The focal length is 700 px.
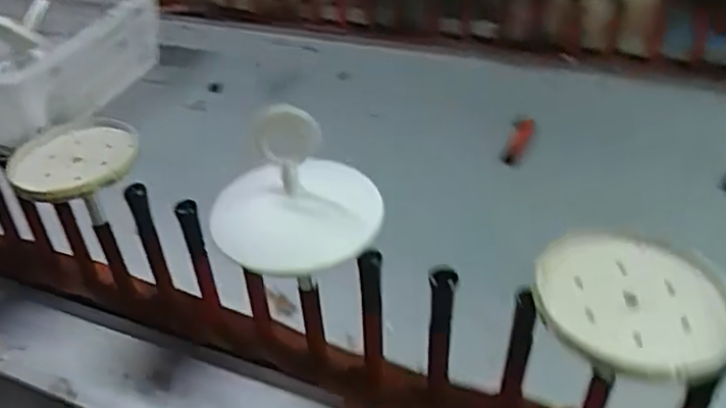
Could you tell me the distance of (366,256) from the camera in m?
0.511

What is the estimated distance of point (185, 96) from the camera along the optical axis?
1.048 m

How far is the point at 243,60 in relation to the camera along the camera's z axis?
1144 mm

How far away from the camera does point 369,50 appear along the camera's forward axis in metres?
1.058

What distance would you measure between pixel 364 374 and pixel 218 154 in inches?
23.72

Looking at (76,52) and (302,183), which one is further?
(76,52)

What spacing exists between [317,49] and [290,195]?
63.3cm

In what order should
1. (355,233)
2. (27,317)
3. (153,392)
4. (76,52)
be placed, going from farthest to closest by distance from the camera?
(76,52) → (27,317) → (153,392) → (355,233)

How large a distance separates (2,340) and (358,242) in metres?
0.408

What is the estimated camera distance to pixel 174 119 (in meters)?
1.076

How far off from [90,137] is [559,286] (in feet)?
1.332

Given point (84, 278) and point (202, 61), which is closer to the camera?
point (84, 278)

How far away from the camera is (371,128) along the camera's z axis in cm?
114.4

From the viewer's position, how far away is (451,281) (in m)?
0.493

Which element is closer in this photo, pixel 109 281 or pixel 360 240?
pixel 360 240

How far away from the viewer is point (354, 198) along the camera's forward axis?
19.45 inches

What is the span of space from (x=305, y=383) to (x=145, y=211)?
0.670 ft

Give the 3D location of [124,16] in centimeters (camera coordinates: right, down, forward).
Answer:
(-34.5, -27.2, 98.4)

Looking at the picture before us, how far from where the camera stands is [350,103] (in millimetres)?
1131

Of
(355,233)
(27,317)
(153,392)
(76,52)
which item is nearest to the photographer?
(355,233)

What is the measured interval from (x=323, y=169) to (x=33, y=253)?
39.7 cm

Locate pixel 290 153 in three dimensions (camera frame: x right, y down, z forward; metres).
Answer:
(-0.050, -0.035, 0.476)

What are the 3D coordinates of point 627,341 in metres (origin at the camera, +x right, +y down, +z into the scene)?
(0.150, 0.079, 0.415)
